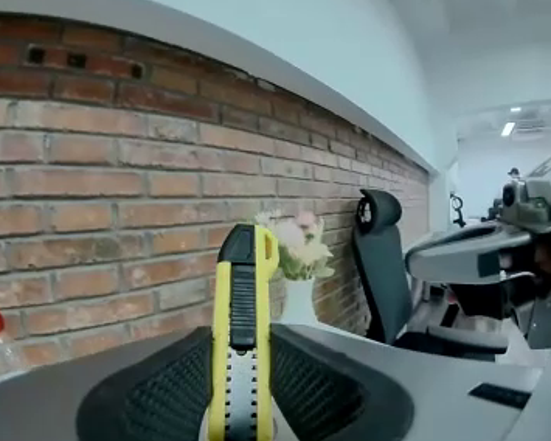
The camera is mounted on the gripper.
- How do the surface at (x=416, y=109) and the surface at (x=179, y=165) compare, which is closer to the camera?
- The surface at (x=179, y=165).
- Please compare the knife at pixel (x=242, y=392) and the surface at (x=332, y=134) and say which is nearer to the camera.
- The knife at pixel (x=242, y=392).
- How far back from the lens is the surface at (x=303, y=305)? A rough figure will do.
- Roughly 44 cm.
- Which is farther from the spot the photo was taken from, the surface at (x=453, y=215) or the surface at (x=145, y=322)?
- The surface at (x=453, y=215).
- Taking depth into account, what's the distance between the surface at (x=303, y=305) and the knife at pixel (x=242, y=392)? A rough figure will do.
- Roughly 37 cm.
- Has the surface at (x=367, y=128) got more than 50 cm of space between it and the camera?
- Yes.
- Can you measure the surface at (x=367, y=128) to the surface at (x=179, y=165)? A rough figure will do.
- Roughly 86 cm.
